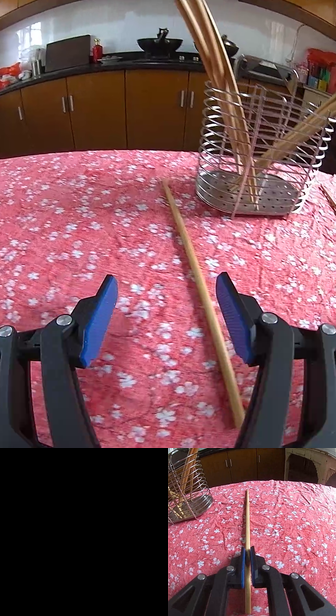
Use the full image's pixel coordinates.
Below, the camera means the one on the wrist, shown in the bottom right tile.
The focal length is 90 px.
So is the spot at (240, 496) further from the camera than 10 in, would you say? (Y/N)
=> N.
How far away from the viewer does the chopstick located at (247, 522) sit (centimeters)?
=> ~15.7 cm.
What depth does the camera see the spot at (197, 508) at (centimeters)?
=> ~18.6 cm.
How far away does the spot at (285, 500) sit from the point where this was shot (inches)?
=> ~8.0 in.
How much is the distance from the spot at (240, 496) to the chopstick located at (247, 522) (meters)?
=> ~0.094 m.
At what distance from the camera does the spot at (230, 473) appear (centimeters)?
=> ~105.5 cm.
